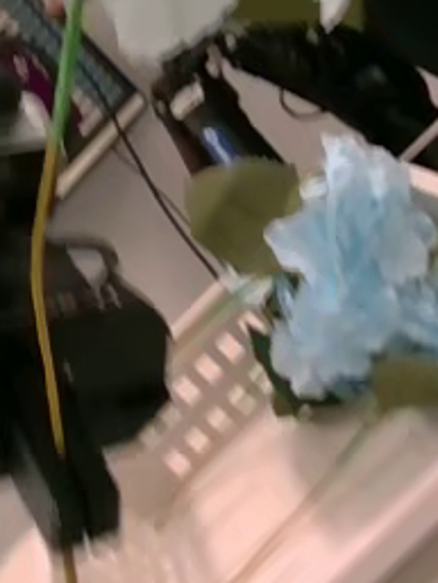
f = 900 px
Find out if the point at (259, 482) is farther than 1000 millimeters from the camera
nope
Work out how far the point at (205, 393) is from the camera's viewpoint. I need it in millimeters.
743 millimeters
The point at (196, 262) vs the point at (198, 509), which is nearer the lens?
the point at (198, 509)
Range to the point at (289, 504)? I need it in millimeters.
639 millimeters
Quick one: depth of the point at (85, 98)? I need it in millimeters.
2023 millimeters
